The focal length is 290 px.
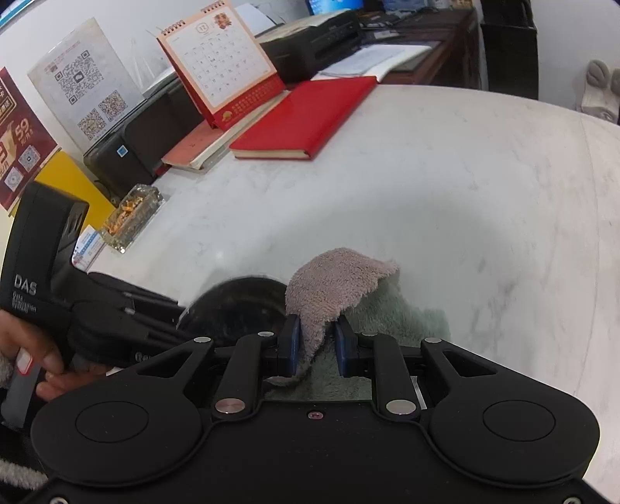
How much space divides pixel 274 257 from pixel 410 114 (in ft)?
0.96

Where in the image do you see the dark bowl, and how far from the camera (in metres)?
[232, 298], 0.182 metres

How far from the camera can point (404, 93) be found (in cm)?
42.8

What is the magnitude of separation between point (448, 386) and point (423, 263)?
185mm

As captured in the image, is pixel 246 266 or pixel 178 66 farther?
pixel 178 66

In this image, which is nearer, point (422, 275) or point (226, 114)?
point (422, 275)

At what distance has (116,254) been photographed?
0.47m

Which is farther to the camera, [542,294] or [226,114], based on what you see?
[226,114]

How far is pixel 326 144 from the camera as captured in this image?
1.326 ft

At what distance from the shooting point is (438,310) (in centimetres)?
20.5

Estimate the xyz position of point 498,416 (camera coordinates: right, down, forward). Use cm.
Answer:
(4.0, 3.5, 4.7)

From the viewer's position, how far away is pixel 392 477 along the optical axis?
0.122 ft

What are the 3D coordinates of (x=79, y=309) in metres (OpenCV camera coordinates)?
(-0.127, 0.029, 0.116)

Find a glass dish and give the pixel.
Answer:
(131,221)

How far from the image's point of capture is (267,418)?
5.3cm

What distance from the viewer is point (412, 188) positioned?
29.1 centimetres

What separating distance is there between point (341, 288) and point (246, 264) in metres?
0.20

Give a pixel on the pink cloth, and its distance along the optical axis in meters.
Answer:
(333, 279), 0.141 meters

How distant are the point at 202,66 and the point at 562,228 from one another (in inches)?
23.75

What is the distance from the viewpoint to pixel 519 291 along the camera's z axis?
18.5 cm

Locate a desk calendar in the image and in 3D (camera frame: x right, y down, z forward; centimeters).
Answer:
(221, 66), at (-18.2, -36.5, 45.3)
